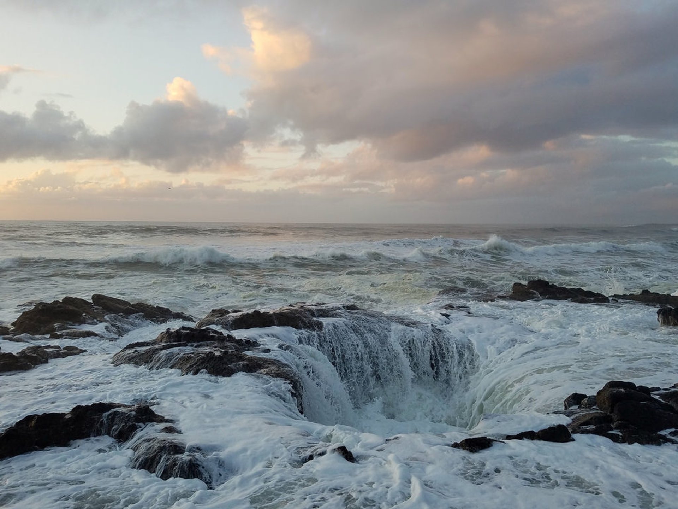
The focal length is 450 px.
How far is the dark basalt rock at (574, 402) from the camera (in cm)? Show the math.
Edges: (563, 402), (587, 396)
Actual size ≈ 38.6 cm
Size in pixels = √((587 - 563)² + (402 - 396)²) = 25 px
Distance = focal length · actual size / size in pixels = 450 · 38.6 / 25 = 694.8 cm
